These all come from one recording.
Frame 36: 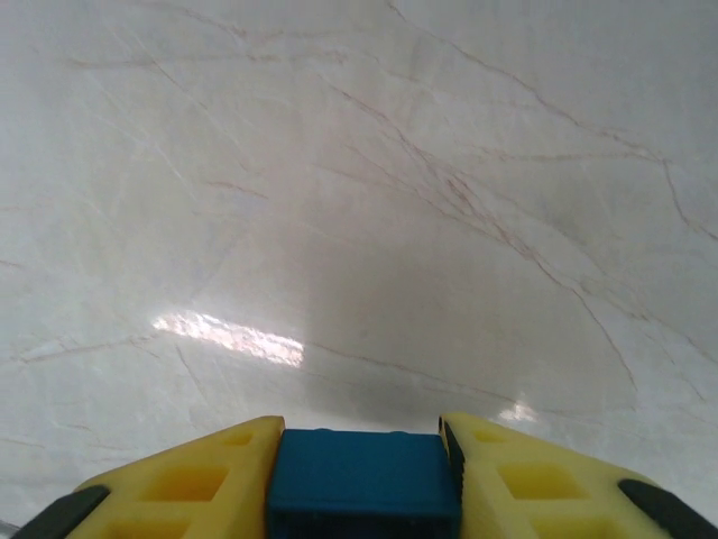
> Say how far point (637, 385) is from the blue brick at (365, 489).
8.3 cm
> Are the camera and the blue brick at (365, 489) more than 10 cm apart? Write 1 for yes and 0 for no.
0
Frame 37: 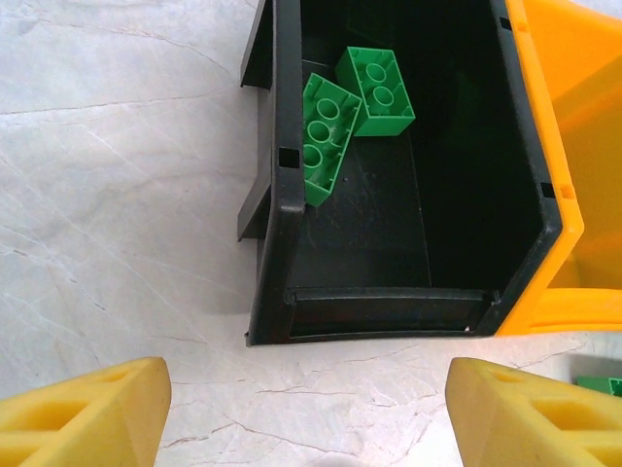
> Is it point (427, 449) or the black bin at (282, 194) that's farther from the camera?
point (427, 449)
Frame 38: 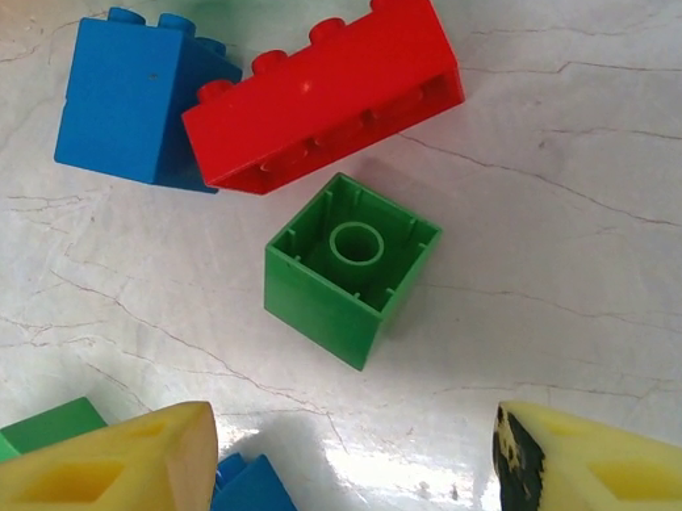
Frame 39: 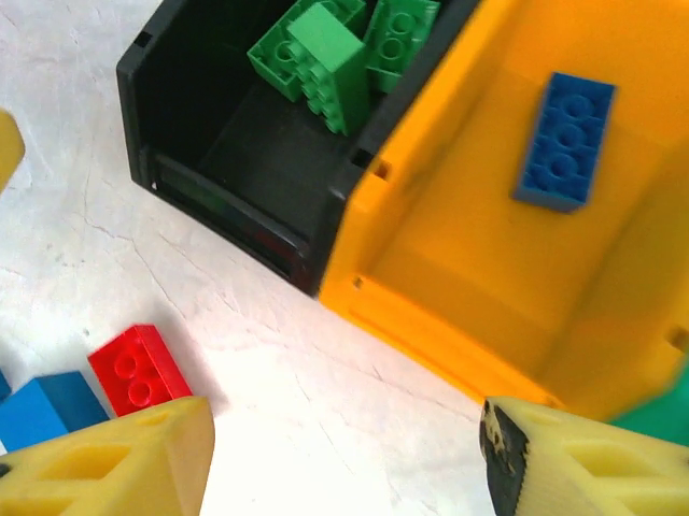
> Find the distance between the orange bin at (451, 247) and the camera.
22.4 cm
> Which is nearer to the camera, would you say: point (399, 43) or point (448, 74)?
point (448, 74)
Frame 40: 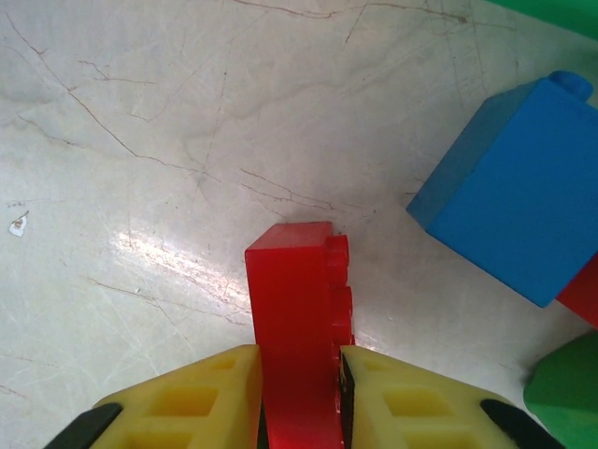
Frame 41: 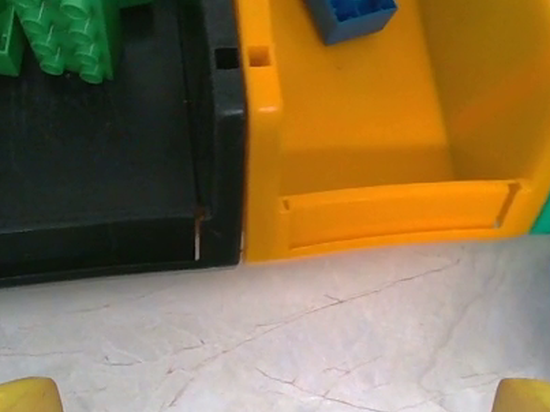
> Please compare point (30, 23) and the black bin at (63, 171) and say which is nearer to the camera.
point (30, 23)
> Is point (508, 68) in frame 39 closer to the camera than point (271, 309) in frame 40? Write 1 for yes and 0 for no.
0
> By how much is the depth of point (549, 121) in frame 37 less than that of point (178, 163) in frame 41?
5.7 cm
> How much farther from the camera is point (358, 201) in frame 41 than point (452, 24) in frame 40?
9.3 cm
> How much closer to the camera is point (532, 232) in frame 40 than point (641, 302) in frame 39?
8.2 cm
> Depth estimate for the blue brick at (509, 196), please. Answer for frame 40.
7.7 cm
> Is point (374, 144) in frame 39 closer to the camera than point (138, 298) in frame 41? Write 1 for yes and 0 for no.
1
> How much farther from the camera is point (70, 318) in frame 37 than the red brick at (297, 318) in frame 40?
6.9 cm
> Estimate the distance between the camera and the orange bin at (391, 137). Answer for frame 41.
25.0 cm
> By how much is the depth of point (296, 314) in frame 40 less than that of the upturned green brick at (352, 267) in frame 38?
3.4 cm
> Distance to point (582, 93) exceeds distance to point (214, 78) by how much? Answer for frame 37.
4.8 cm
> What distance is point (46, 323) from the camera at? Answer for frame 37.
15.2 cm
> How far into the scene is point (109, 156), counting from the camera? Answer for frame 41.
22.2 cm
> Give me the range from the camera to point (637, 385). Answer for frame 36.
11.4 cm
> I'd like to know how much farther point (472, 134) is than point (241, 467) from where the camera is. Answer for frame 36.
4.2 cm
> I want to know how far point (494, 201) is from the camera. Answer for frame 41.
20.9 cm
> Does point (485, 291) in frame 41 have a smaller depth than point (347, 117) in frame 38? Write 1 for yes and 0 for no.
0
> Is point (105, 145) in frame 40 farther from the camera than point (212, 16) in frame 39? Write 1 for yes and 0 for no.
0
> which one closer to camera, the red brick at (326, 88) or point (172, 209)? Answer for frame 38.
the red brick at (326, 88)
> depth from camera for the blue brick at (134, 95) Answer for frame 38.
12.6 cm
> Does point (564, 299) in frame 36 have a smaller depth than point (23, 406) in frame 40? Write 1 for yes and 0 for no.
1
